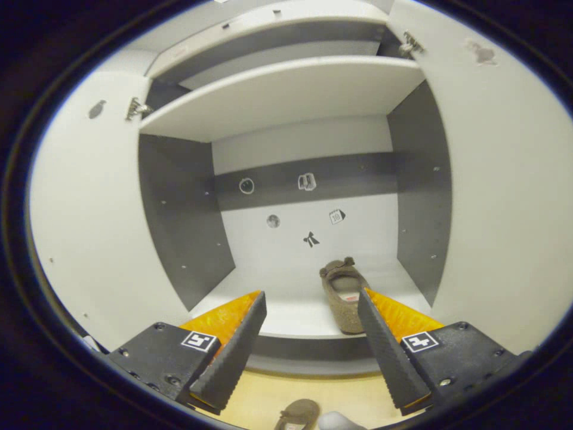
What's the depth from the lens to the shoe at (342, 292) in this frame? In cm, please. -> 28.0cm, roughly.
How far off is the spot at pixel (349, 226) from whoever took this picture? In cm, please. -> Maybe 49.2cm.
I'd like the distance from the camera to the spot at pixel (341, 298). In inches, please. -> Maybe 10.2in.
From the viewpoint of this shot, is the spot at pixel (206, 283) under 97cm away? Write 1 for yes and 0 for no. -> 1
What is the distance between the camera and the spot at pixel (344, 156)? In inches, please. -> Close to 18.2in.
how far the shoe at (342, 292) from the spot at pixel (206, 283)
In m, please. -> Best guess: 0.336m.
